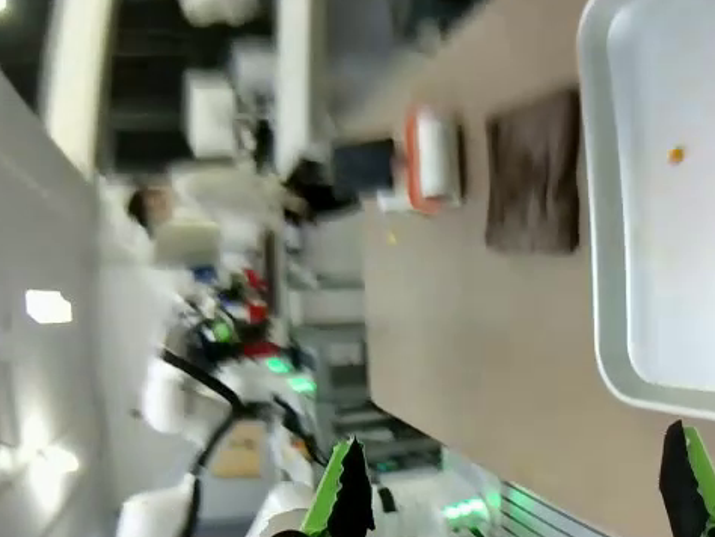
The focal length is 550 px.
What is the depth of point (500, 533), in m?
0.915
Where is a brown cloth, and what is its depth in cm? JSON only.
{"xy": [536, 141], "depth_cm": 54.9}
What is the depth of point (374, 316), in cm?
109.9
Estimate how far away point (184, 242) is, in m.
5.808
